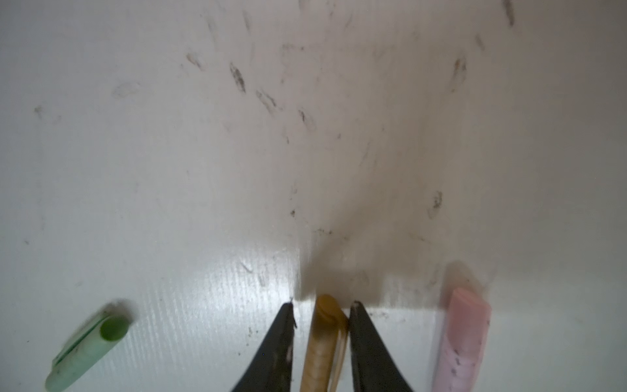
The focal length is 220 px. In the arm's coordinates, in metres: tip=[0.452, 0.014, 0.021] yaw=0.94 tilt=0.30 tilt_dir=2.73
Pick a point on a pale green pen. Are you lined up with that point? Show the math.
Pale green pen: at (92, 342)
Spot straight below the gripper: (319, 317)
Error right in the picture ≈ -0.114 m
Error up in the picture ≈ -0.022 m
Picture right, in the arm's axes = (cos(yaw), sin(yaw)) = (cos(0.94), sin(0.94)) = (0.590, 0.808)
Picture up, in the arm's axes = (-sin(yaw), cos(yaw)) = (-0.808, 0.590)
Move = error right × picture right + error up × picture up = -0.114 × (0.590, 0.808) + (-0.022) × (-0.808, 0.590) = (-0.049, -0.105) m
New position = tip + move = (0.452, 0.014) + (-0.049, -0.105) = (0.403, -0.091) m
Length of the move = √((-0.049)² + (-0.105)²) = 0.116 m
Lined up (within 0.02 m)? 0.116 ≥ 0.02, so no
